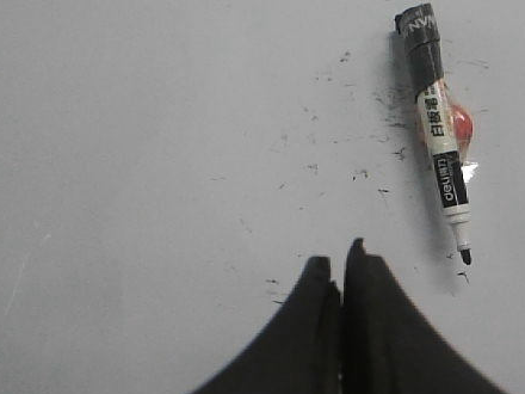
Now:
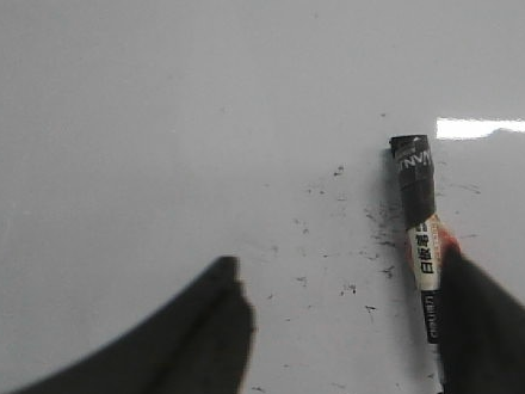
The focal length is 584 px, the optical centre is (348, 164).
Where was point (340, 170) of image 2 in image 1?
[347, 55]
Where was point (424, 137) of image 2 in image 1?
[427, 5]
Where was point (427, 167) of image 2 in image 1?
[432, 31]
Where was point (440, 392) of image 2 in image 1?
[461, 271]
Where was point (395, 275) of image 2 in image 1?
[407, 156]
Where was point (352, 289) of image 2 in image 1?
[364, 173]
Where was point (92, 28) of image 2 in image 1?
out of view
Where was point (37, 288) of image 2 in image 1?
[49, 193]
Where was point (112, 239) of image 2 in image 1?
[123, 139]
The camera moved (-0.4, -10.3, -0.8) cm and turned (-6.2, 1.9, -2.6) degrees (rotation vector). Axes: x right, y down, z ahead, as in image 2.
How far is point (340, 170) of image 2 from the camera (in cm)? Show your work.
In image 1: (347, 55)
Lens distortion: small
Corrected for the turn = (347, 55) rotated by (6.2, -1.9, 2.6) degrees = (334, -12)
Disparity in y = -12 - 170 = -182 px
Pixels from centre = -12 - 164 = -176 px
Depth = (focal length * move down - pixels from centre * move ahead) / disparity = (584 * (-10.3) - (-176) * (-0.8)) / (-182) = (-6015.2 - 140.8) / (-182) = -6156 / (-182) = 33.8 cm
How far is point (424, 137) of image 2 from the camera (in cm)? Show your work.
In image 1: (427, 5)
Lens distortion: small
Corrected for the turn = (427, 5) rotated by (6.2, -1.9, 2.6) degrees = (419, -61)
Disparity in y = -61 - 137 = -198 px
Pixels from centre = -61 - 164 = -225 px
Depth = (focal length * move down - pixels from centre * move ahead) / disparity = (584 * (-10.3) - (-225) * (-0.8)) / (-198) = (-6015.2 - 180) / (-198) = -6195.2 / (-198) = 31.3 cm
